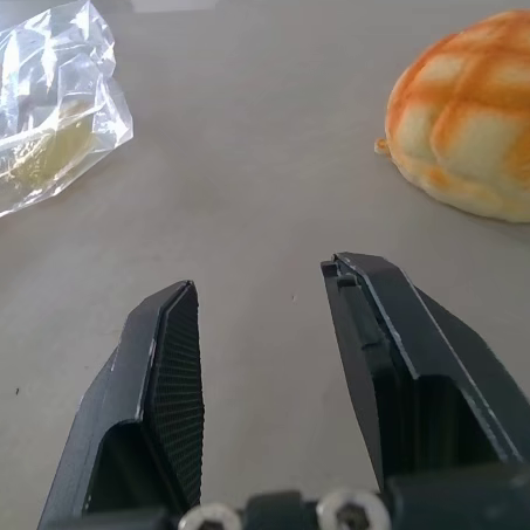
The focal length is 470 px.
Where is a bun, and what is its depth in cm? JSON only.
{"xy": [498, 110], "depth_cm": 13.5}
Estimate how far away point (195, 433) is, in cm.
7.8
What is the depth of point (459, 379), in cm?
6.0
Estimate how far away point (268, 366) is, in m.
0.098
